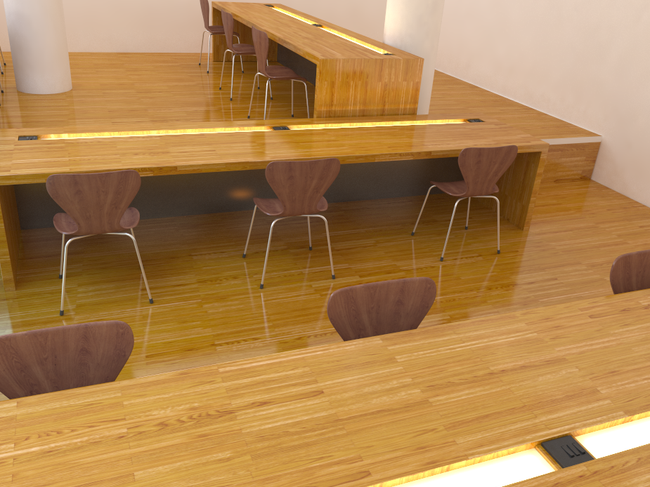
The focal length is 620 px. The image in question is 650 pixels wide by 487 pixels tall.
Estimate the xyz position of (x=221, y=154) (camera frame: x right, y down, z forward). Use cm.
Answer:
(-55, -48, 331)

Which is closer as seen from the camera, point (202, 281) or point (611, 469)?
point (611, 469)

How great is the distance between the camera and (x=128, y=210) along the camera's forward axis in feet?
10.2

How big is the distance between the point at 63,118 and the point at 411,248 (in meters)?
2.66

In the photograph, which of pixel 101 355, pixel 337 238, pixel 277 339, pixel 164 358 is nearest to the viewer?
pixel 101 355

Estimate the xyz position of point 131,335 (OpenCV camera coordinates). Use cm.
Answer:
(-53, 26, 172)

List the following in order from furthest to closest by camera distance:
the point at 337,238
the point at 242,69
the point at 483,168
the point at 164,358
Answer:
the point at 242,69
the point at 337,238
the point at 483,168
the point at 164,358

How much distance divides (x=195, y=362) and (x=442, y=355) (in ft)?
4.12

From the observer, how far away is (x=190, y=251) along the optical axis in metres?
3.59

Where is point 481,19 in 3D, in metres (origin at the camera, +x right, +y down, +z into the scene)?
(1.61, -2.31, 6.44)

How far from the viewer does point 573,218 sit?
4448mm

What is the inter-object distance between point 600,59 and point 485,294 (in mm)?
2798

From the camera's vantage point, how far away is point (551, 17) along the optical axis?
5.52m

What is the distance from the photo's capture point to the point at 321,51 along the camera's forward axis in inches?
165

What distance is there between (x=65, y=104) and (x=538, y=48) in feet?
13.5

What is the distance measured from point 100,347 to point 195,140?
1979 millimetres

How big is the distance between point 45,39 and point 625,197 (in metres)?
4.73

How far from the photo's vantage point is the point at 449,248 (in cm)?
387

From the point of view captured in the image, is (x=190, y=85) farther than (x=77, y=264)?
Yes

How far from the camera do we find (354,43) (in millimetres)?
4605

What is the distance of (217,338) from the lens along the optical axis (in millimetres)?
2841

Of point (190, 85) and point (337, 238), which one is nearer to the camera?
point (337, 238)

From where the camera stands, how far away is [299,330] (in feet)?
9.68
